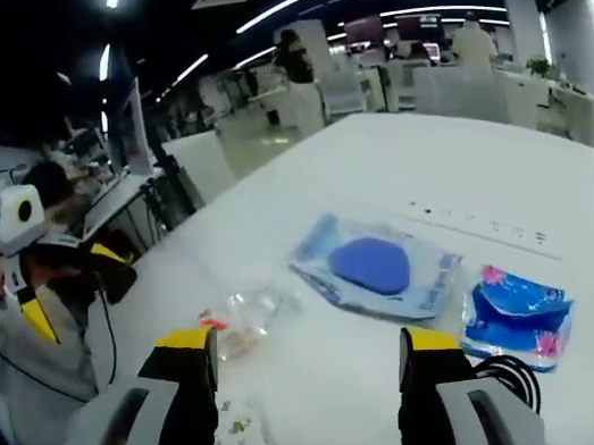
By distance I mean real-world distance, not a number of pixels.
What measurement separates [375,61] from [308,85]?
105.6 cm

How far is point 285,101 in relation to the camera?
3.975 m

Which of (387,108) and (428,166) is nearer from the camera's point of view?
(428,166)

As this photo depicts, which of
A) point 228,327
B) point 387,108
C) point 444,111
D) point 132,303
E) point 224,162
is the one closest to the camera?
point 228,327

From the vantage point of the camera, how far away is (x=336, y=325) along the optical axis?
248 millimetres

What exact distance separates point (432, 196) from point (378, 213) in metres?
0.105

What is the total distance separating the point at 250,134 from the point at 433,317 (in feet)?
16.779

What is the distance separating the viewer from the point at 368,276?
274 mm

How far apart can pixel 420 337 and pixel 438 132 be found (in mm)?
701

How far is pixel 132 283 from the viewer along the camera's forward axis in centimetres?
42.8

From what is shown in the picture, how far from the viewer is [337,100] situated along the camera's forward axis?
2.564m

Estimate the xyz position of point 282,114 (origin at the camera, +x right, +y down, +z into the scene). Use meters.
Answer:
(-0.285, -2.046, 4.206)

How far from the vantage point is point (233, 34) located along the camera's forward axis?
4.015 m

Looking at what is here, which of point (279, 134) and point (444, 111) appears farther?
point (279, 134)

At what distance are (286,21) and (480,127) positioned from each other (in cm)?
530.4

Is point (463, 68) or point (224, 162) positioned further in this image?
point (224, 162)

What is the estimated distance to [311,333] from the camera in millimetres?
249

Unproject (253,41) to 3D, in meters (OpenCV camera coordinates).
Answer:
(-0.987, -4.026, 4.165)

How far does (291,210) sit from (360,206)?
136 millimetres

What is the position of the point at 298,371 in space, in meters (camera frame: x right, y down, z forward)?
(0.000, 0.155, 0.215)

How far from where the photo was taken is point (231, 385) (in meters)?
0.216

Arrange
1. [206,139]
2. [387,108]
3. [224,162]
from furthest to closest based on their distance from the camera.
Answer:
[387,108], [224,162], [206,139]

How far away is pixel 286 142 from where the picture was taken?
142.92 inches
